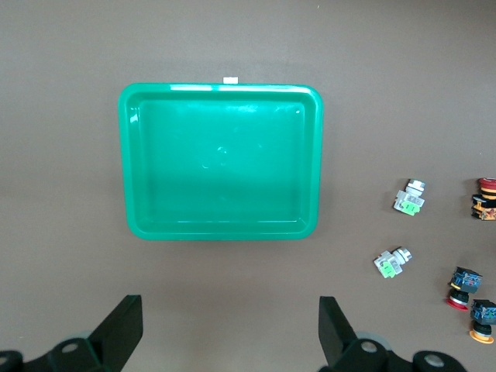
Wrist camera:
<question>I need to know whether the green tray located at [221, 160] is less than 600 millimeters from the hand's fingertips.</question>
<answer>yep</answer>
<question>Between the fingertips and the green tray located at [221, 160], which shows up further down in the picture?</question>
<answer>the fingertips</answer>
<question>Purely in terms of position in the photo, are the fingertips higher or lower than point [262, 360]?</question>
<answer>higher</answer>
